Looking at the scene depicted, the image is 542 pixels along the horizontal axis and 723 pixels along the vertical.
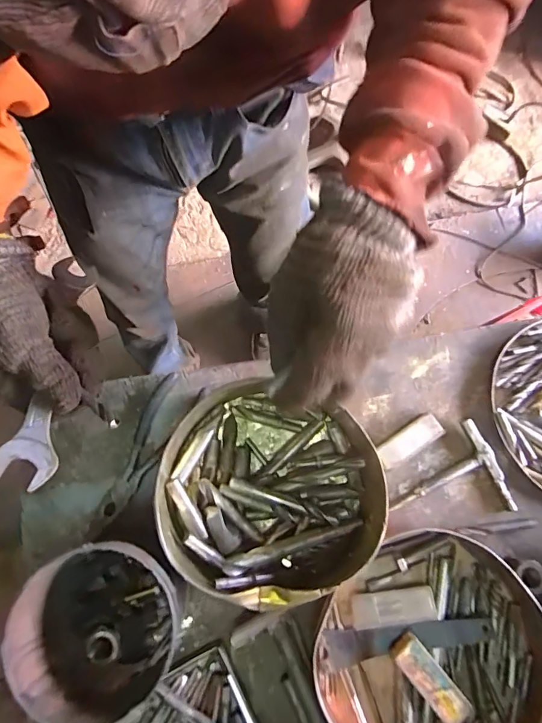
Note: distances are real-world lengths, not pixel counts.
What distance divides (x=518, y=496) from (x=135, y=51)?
47.5cm

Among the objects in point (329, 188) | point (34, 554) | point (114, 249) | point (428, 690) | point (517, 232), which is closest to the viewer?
point (329, 188)

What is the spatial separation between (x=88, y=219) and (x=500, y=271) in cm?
113.5

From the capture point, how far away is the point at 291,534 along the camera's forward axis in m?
0.394

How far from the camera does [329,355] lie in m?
0.270

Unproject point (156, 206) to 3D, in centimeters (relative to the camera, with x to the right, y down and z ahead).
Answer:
(-15.2, -20.5, 56.2)

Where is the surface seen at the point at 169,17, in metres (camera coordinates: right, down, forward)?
(-0.038, -0.129, 0.158)

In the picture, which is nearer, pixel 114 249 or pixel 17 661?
pixel 17 661

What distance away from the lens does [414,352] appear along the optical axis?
47.5 centimetres

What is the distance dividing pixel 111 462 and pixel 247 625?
7.87 inches

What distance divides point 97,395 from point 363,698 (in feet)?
1.155

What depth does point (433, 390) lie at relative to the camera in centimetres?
46.1

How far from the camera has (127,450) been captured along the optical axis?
0.436 m

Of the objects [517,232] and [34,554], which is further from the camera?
[517,232]

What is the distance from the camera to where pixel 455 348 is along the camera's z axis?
18.73 inches

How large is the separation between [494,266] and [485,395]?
36.16 inches

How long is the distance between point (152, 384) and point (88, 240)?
0.273m

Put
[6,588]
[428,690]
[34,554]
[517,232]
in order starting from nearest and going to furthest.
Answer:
[428,690]
[34,554]
[6,588]
[517,232]

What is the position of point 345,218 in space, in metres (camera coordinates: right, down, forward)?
(0.047, -0.089, 0.265)

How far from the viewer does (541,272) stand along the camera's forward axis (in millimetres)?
1219

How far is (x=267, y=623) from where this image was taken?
37.2 cm

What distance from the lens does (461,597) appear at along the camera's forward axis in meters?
0.399
